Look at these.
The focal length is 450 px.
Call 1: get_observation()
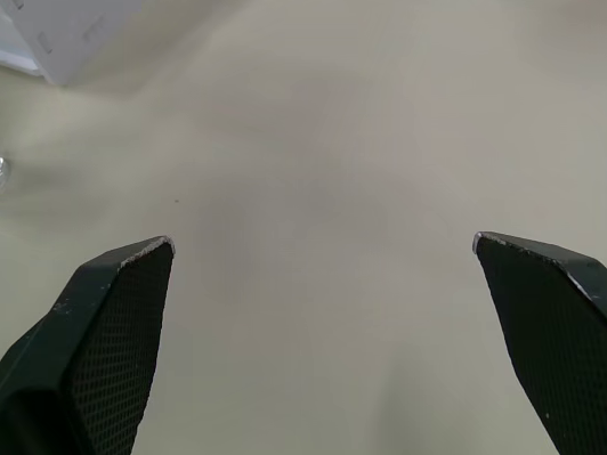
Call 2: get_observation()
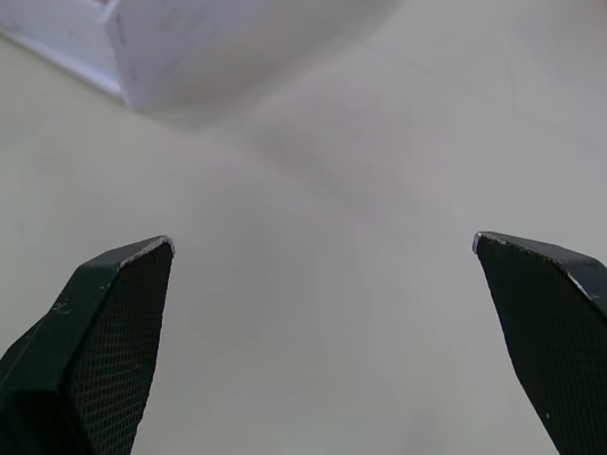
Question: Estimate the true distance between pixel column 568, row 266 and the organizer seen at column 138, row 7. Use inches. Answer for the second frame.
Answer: approx 9.6 in

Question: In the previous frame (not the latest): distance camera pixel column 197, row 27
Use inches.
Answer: That's 10.2 in.

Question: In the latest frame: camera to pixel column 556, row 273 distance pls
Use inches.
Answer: It's about 2.9 in away.

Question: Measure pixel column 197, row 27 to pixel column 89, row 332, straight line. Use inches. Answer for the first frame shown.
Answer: Roughly 9.5 in in a straight line.

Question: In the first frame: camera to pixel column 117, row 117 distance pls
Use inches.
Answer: I'd say 8.9 in.

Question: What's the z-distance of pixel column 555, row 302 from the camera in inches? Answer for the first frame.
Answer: About 2.9 in from the camera.

